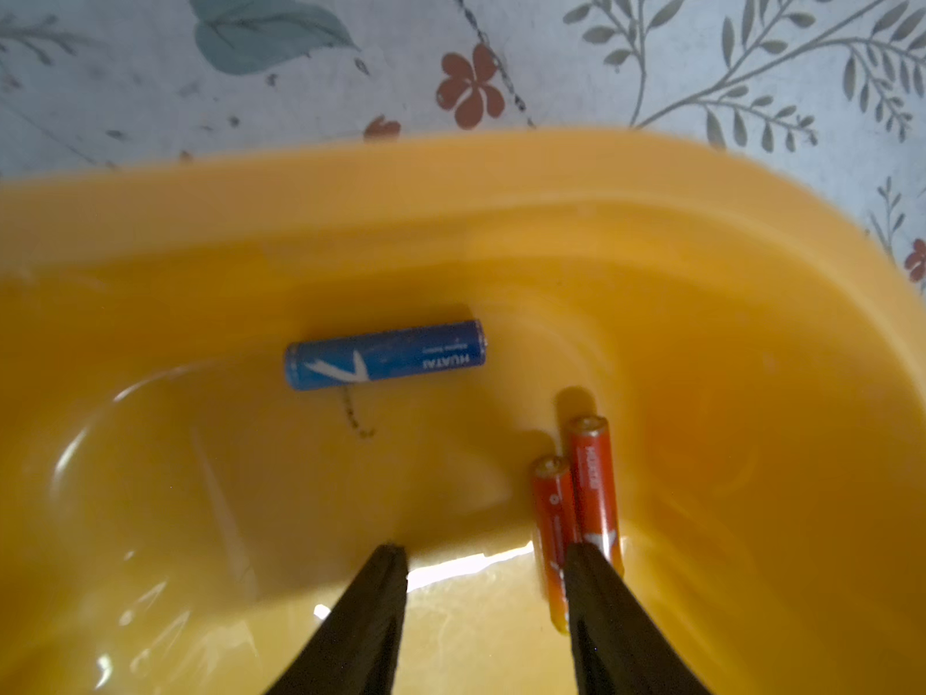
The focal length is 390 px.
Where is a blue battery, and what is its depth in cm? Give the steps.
Location: (386, 354)
Endpoints: (284, 370), (486, 343)
Size in the image = sqrt((486 - 284)^2 + (370 - 343)^2) = 204 px
True size: about 4.2 cm
Depth = focal length * true size / size in the image = 390 * 4.2 / 204 = 8.0 cm
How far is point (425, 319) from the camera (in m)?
0.088
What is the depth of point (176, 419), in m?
0.082
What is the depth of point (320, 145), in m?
0.086
